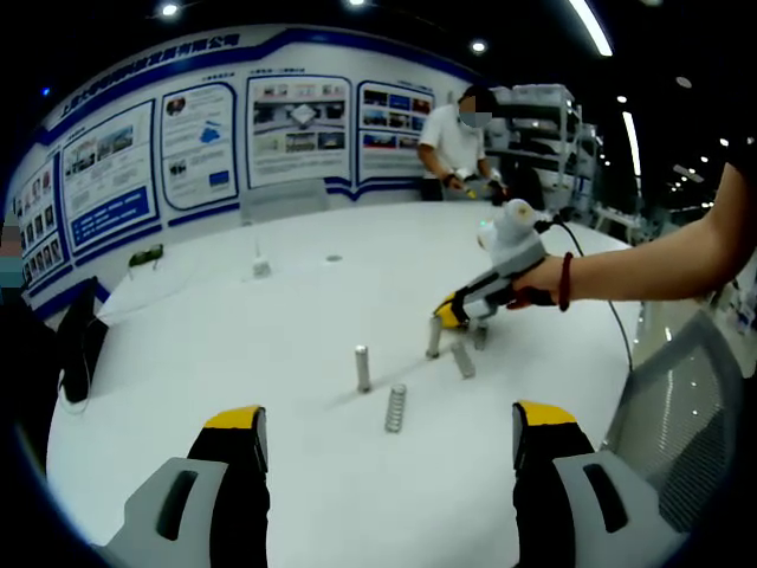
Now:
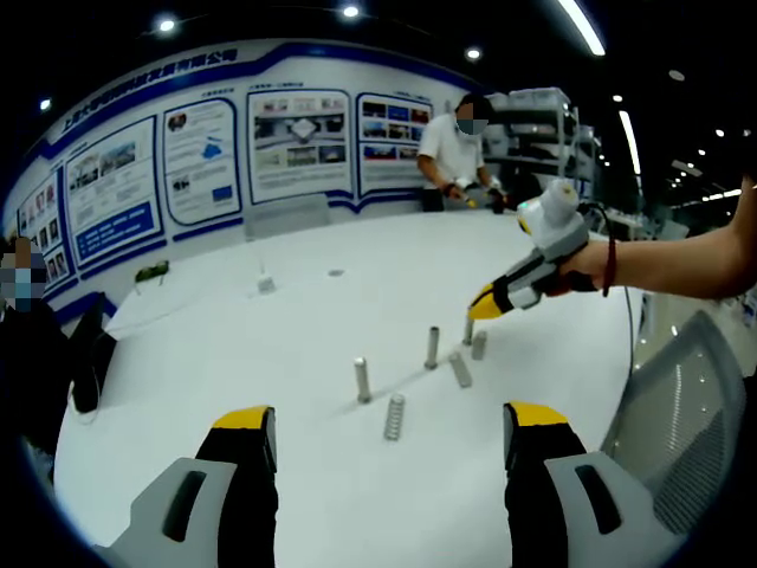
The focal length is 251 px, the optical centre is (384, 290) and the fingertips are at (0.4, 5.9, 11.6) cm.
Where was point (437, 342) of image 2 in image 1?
[439, 330]
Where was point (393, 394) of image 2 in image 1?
[394, 384]
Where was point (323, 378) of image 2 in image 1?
[321, 366]
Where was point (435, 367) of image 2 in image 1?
[437, 356]
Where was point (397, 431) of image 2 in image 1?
[398, 422]
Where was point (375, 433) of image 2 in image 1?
[376, 424]
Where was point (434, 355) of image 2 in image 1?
[436, 344]
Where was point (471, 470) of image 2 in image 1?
[474, 465]
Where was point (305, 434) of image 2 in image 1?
[302, 426]
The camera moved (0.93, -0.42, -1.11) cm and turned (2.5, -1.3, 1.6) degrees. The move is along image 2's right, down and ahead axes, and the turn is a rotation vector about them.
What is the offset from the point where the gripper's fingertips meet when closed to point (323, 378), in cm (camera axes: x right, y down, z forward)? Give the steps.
Match in image 1: (321, 366)
Lens distortion: small
Corrected for the turn = (321, 366) rotated by (-2.5, 1.3, -1.6) degrees = (328, 379)
Shift in x = 328 - 323 = 5 px, too small to triangulate
Estimated depth ≈ 29.2 cm
Right of the camera ≈ -7.6 cm
Down from the camera ≈ 10.9 cm
Offset = (right, down, depth) - fingertips = (-7.6, 10.9, 29.2) - (0.4, 5.9, 11.6) = (-8.0, 5.0, 17.6) cm
Between the fingers? no
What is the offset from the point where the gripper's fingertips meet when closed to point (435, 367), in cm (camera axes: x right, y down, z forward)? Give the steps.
Match in image 1: (437, 356)
Lens distortion: too large to triangulate
Estimated depth ≈ 30.5 cm
Right of the camera ≈ 6.5 cm
Down from the camera ≈ 9.8 cm
Offset = (right, down, depth) - fingertips = (6.5, 9.8, 30.5) - (0.4, 5.9, 11.6) = (6.1, 3.9, 18.9) cm
Between the fingers? no
